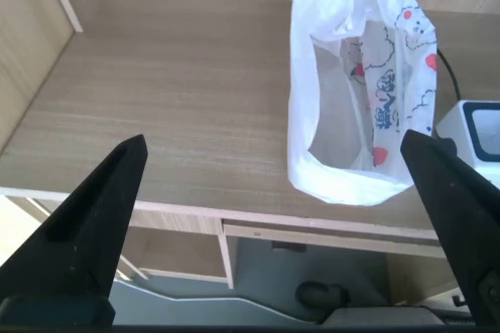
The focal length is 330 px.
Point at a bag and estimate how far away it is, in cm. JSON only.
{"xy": [364, 37], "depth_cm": 54.5}
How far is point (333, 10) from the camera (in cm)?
51.7
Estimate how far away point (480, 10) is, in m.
0.649
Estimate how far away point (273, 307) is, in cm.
100.6
